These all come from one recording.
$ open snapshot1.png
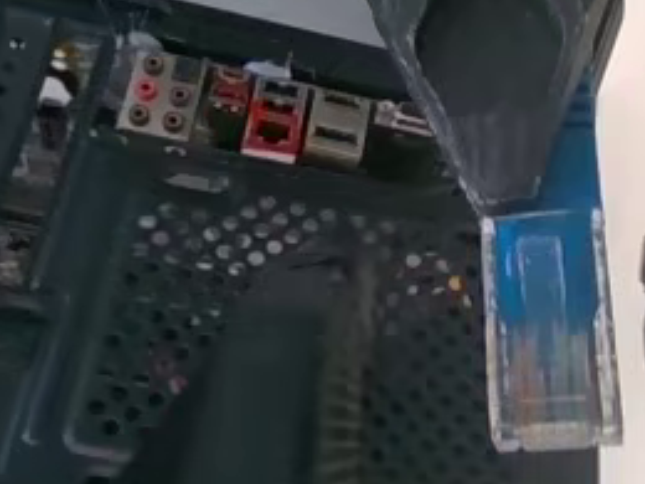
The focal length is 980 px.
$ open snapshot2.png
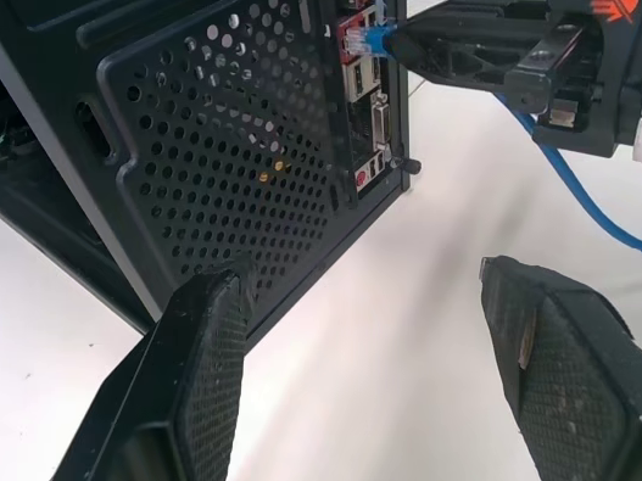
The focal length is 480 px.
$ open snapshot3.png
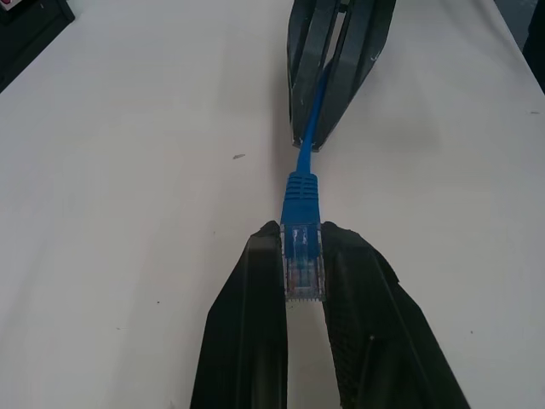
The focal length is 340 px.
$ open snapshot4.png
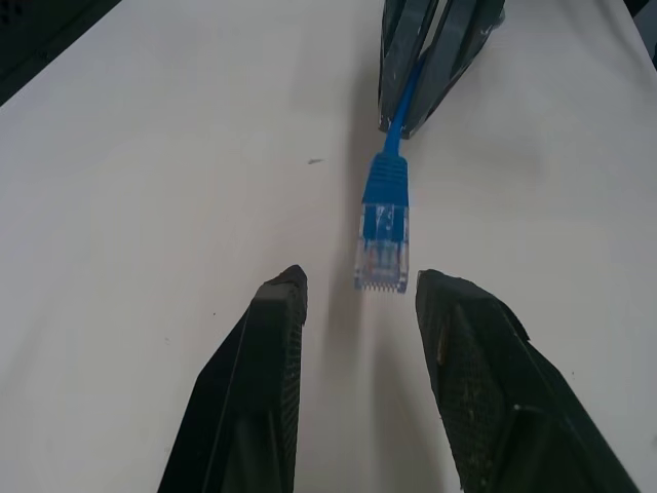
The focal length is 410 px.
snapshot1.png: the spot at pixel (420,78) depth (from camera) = 9 centimetres
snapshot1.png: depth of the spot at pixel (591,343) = 8 centimetres
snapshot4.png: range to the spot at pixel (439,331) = 9 centimetres
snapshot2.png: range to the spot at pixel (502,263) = 10 centimetres
